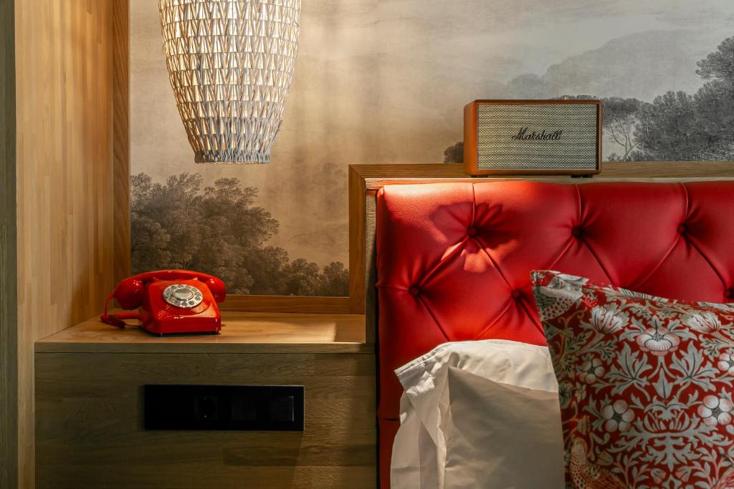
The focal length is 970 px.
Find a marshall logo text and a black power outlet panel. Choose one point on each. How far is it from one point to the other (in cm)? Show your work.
Marshall logo text: at (537, 134), depth: about 187.0 cm
Black power outlet panel: at (222, 408), depth: about 179.7 cm
Gap in the image plane: about 78.3 cm
Depth gap = 187.0 - 179.7 = 7.3 cm
Total distance = sqrt(gap in the image plane^2 + depth gap^2) = sqrt(78.3^2 + 7.3^2) = 78.6 cm
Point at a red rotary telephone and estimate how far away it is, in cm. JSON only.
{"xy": [169, 302], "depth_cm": 187.3}
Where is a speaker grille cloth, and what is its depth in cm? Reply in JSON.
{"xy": [537, 149], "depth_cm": 187.0}
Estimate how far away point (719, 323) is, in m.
1.42
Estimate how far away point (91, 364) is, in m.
1.81
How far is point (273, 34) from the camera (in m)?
1.82
